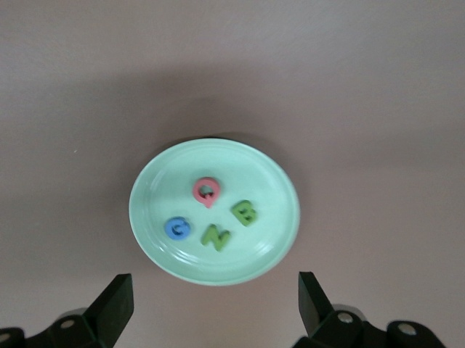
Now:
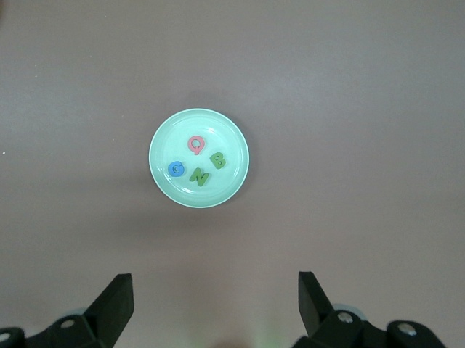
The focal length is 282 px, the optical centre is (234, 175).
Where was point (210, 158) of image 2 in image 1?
[231, 209]
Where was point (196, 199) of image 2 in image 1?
[214, 269]
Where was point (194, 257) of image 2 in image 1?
[216, 331]
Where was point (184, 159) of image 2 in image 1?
[189, 213]
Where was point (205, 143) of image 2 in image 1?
[222, 188]
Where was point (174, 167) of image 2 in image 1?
[173, 226]
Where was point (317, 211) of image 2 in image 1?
[399, 270]
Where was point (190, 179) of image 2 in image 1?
[201, 241]
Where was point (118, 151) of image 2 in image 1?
[80, 206]
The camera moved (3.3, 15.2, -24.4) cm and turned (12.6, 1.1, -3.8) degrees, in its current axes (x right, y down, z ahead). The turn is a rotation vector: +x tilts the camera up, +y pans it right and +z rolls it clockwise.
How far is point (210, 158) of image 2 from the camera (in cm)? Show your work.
Match in image 1: (231, 209)
Lens distortion: small
With the camera's turn undone = (231, 209) rotated by (-12.6, -1.1, 3.8) degrees = (221, 274)
Parallax in y = 274 − 158 = 116 px
Pixels from centre = 274 − 175 = 99 px
Depth = (focal length × move down − pixels from centre × move ahead) ÷ parallax = (282 × 15.2 − 99 × (-24.4)) ÷ 116 = (4286.4 − (-2415.6)) ÷ 116 = 6702 ÷ 116 = 57.8 cm
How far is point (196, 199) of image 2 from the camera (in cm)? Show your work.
Match in image 1: (214, 269)
Lens distortion: small
With the camera's turn undone = (214, 269) rotated by (-12.6, -1.1, 3.8) degrees = (197, 343)
Parallax in y = 343 − 199 = 144 px
Pixels from centre = 343 − 175 = 168 px
Depth = (focal length × move down − pixels from centre × move ahead) ÷ parallax = (282 × 15.2 − 168 × (-24.4)) ÷ 144 = (4286.4 − (-4099.2)) ÷ 144 = 8385.6 ÷ 144 = 58.2 cm
